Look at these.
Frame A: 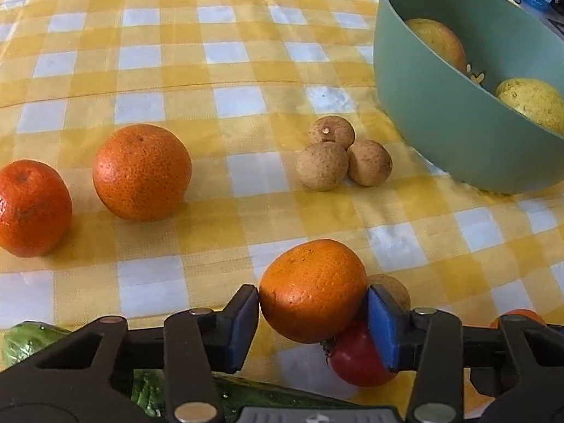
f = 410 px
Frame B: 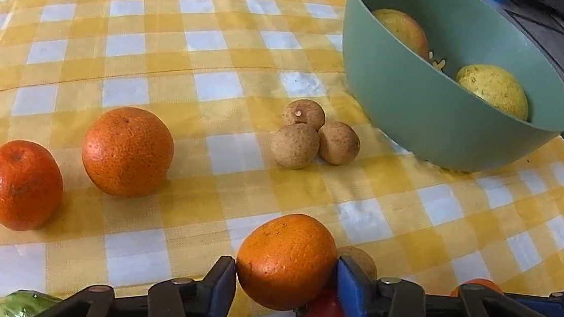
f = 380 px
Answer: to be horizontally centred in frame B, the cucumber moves right.
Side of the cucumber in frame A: left.
